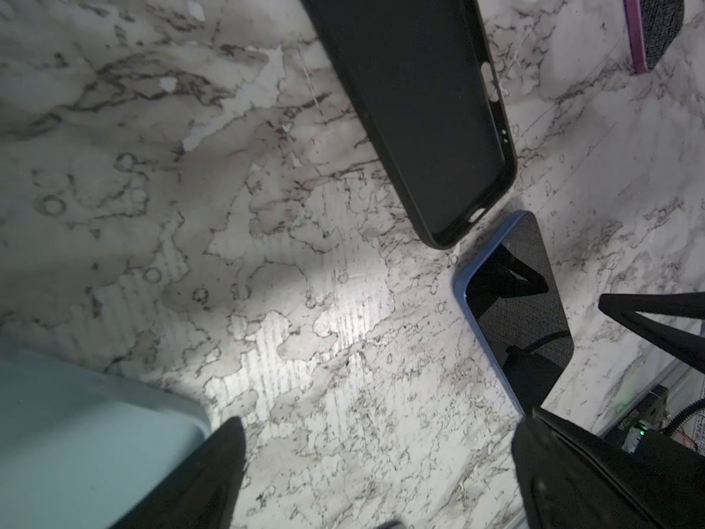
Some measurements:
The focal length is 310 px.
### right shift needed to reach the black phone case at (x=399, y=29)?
yes

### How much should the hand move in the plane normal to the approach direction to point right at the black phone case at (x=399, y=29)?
right: 1.2 cm; up: 11.0 cm

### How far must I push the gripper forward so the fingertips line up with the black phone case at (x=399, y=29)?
10.0 cm

